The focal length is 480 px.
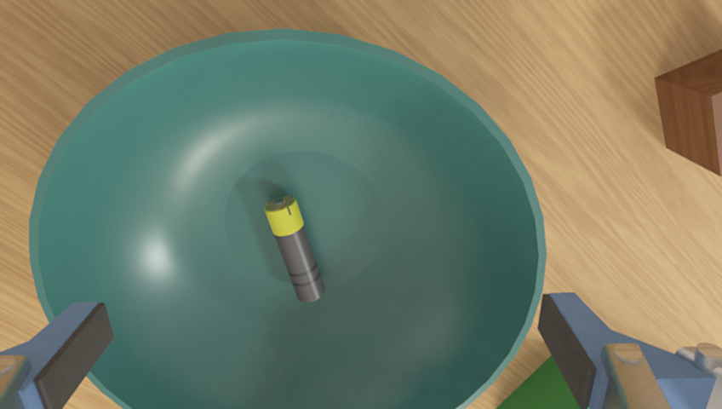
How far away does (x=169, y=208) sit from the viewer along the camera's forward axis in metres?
0.21

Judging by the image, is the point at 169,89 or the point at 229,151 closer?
the point at 169,89

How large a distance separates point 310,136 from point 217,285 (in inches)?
3.46

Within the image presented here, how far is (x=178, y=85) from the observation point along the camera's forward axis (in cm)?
16.7

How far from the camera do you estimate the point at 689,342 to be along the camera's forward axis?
273 mm

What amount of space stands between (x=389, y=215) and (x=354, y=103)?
0.06 meters

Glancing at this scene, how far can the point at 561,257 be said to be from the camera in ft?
0.80

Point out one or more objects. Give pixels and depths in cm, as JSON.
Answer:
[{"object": "bowl", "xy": [367, 198], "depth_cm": 22.0}, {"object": "battery", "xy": [295, 248], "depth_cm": 21.3}]

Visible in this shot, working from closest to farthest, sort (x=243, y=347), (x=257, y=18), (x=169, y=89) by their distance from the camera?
(x=169, y=89) → (x=257, y=18) → (x=243, y=347)

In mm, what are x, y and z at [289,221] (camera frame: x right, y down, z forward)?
(-31, 7, 208)

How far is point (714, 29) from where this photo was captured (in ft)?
0.65

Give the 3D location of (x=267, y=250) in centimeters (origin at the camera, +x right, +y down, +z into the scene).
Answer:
(-4.5, 2.2, 23.0)

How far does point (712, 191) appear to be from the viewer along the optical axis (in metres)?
0.23

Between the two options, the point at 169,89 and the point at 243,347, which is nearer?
the point at 169,89

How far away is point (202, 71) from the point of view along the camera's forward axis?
0.16 m

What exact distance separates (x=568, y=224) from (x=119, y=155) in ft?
0.66

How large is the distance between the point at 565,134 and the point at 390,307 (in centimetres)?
11.6

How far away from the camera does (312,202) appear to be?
22.0 cm
